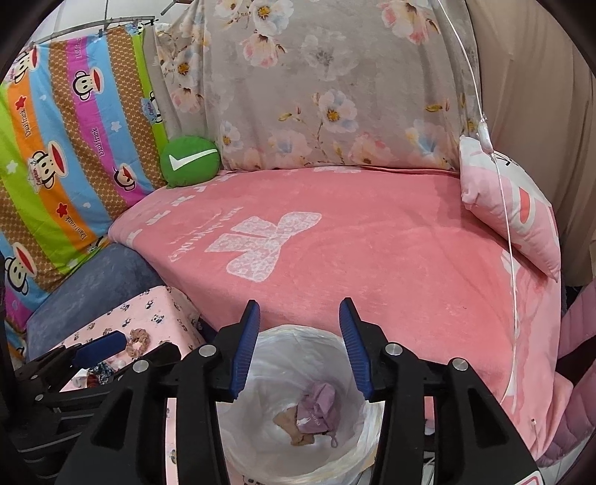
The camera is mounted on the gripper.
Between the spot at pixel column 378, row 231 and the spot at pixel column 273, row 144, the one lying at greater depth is the spot at pixel column 273, row 144.
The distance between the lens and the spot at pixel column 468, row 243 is 39.7 cm.
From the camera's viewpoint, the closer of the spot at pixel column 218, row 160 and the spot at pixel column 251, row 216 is the spot at pixel column 251, row 216.
